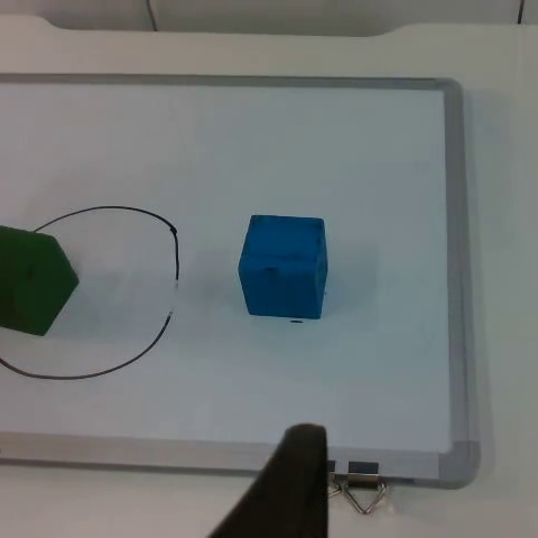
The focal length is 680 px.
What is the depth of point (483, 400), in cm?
42.3
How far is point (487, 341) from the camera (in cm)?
45.1
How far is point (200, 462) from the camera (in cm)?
40.1
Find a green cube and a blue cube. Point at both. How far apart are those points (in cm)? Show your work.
Green cube: at (37, 277), depth: about 44.3 cm
Blue cube: at (284, 258), depth: about 42.8 cm
Offset in the image plane: about 16.0 cm
Depth offset = 44.3 - 42.8 = 1.5 cm
Total distance = sqrt(offset in the image plane^2 + depth offset^2) = sqrt(16.0^2 + 1.5^2) = 16.1 cm
